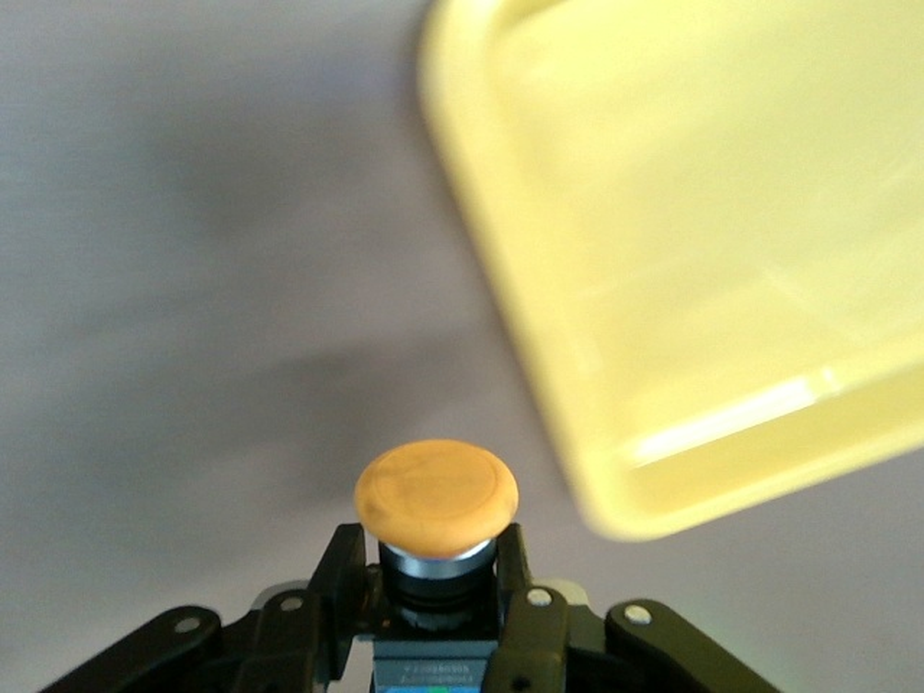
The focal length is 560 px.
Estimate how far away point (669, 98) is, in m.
0.201
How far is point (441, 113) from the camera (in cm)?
17.5
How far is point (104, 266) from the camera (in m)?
0.203
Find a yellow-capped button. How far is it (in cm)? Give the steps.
Location: (435, 497)
Edges: (354, 499), (517, 499)
Size in pixels = 517 − 354 = 163 px
True size ≈ 4.0 cm
Depth = focal length × true size / size in pixels = 560 × 4.0 / 163 = 13.7 cm
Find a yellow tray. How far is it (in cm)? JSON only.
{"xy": [687, 179], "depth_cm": 21.8}
